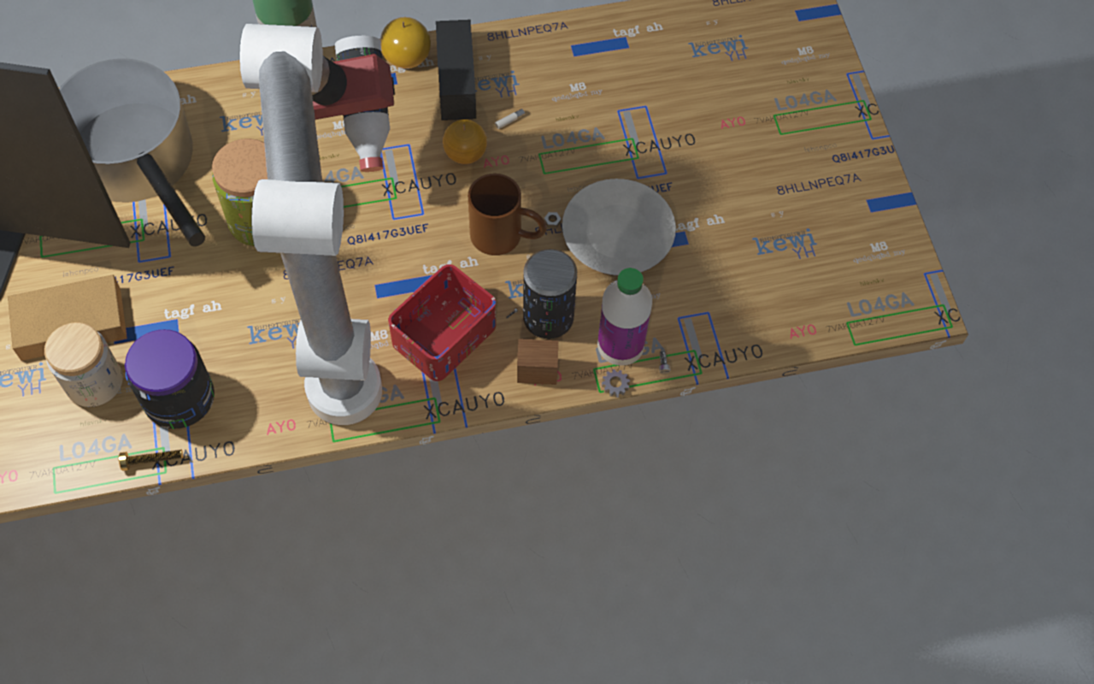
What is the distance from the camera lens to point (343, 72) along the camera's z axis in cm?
165.7

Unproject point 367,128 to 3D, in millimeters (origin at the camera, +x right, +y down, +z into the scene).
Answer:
(-226, -269, 1765)

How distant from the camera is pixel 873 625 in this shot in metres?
2.299

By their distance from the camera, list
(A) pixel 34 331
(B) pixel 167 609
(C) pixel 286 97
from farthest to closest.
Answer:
(B) pixel 167 609, (A) pixel 34 331, (C) pixel 286 97

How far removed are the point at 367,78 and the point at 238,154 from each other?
21.6 cm

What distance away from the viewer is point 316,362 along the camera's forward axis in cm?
161.9

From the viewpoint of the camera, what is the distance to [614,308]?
1675 millimetres

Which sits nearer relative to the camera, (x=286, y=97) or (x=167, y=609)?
(x=286, y=97)

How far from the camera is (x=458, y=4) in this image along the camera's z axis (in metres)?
2.885

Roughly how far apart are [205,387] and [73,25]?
1.444 meters

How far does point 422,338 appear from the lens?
1792 mm

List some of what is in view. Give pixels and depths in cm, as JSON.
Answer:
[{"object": "pot", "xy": [130, 126], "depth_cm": 193.3}, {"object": "block", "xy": [455, 69], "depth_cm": 192.3}]

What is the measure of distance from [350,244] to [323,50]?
33.0cm

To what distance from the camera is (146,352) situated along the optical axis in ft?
5.437

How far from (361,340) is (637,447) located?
0.919 meters

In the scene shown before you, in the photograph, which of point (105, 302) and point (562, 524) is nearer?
point (105, 302)

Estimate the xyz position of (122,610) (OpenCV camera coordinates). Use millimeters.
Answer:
(-693, 439, 2284)

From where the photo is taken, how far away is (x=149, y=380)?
5.382 feet
